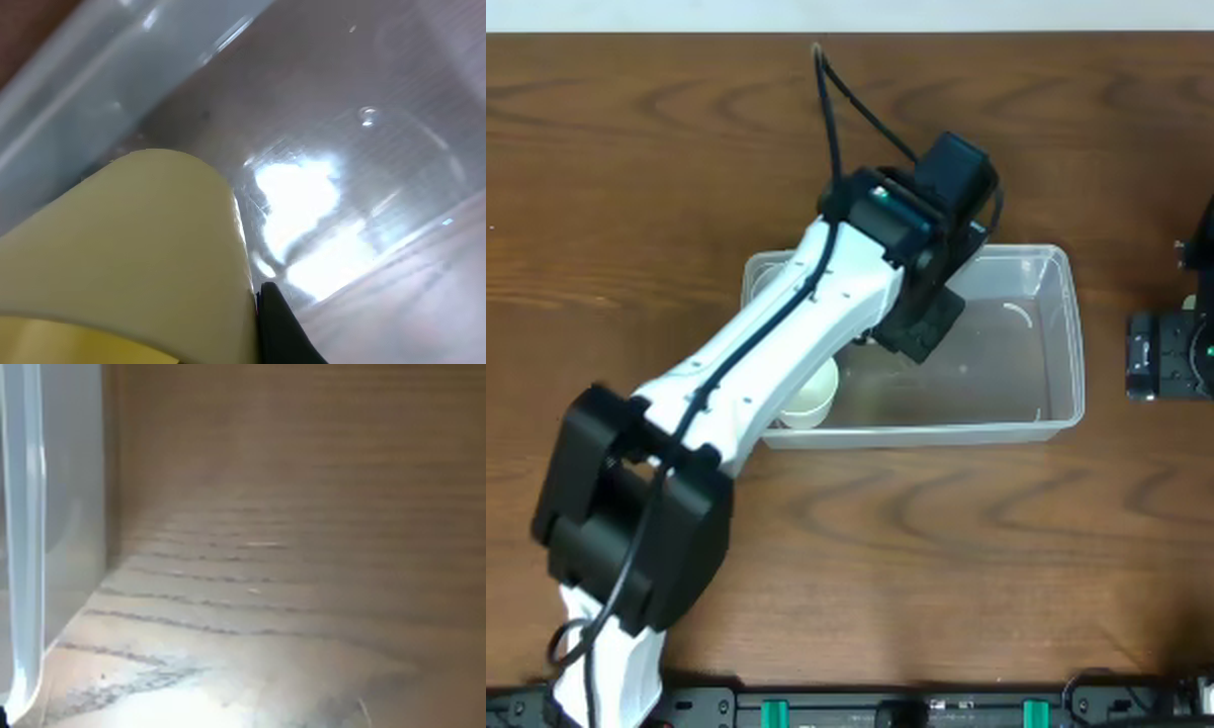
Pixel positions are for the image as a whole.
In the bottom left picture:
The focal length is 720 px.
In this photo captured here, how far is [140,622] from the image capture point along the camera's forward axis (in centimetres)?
27.6

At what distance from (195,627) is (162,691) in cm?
2.9

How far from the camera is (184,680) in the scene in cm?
27.8

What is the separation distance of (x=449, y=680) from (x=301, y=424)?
110 mm

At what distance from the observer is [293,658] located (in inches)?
10.70

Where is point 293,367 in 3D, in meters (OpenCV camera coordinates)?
(0.018, -0.063, 0.250)

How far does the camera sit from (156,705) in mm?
282

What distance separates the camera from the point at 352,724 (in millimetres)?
274

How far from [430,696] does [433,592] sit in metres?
0.040

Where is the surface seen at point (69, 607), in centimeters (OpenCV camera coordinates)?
(-6.4, 2.3, 27.7)

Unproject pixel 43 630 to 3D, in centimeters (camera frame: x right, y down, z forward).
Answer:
(-7.4, 3.1, 28.0)

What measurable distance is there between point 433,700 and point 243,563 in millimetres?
88

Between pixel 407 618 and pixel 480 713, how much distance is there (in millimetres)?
47

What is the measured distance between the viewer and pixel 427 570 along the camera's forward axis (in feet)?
0.850

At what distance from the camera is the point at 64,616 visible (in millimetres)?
278

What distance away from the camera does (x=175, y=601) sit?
27.2cm

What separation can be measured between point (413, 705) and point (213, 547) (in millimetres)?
96

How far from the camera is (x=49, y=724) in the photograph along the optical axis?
288mm
